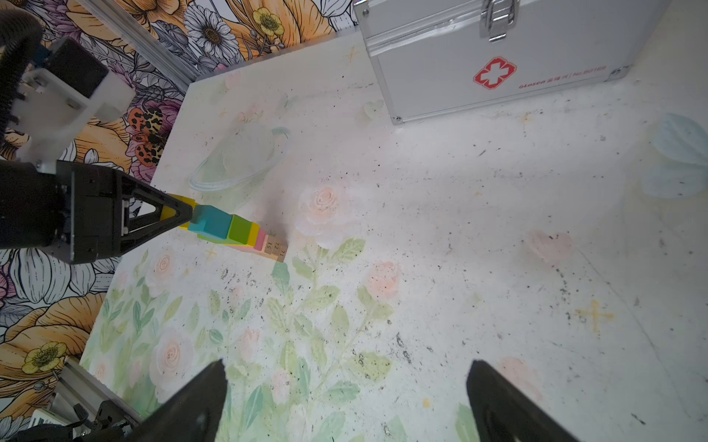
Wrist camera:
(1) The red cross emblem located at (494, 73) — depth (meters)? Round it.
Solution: 0.27 meters
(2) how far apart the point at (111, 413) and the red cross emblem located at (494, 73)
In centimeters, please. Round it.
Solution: 76 centimeters
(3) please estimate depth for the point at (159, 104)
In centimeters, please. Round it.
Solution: 69 centimeters
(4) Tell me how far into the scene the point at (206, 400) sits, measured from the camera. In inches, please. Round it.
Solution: 3 inches
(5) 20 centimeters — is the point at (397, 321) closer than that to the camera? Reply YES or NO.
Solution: NO
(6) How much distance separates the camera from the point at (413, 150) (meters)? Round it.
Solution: 0.35 meters
